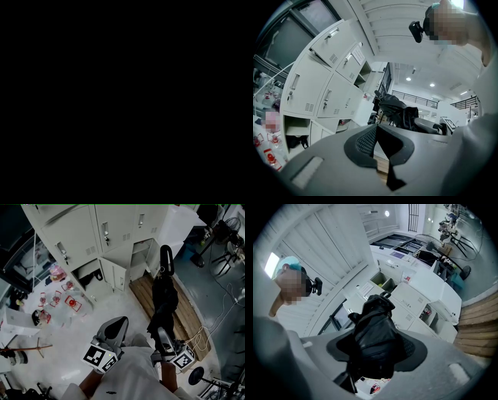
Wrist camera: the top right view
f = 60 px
1. Say which is nearer to the lens: the umbrella at (377, 93) or the surface at (331, 123).
umbrella at (377, 93)
2. Find out if the surface at (367, 94) is farther than 50 cm from the camera
yes
3. Distance between the umbrella at (377, 93) and the surface at (327, 114) please
I need it in centimetres.
53.7
4. What depth does the camera see the surface at (354, 87) at? I need it in centimetres.
72.0
5. Which is nearer to the camera, would you say: the surface at (369, 114) or the surface at (375, 102)?
surface at (369, 114)
6. What's the distance from my viewpoint to the surface at (327, 114)? I need it in centimetres.
45.1
7. depth from camera for the surface at (384, 127)
I need it in centimetres.
9.6
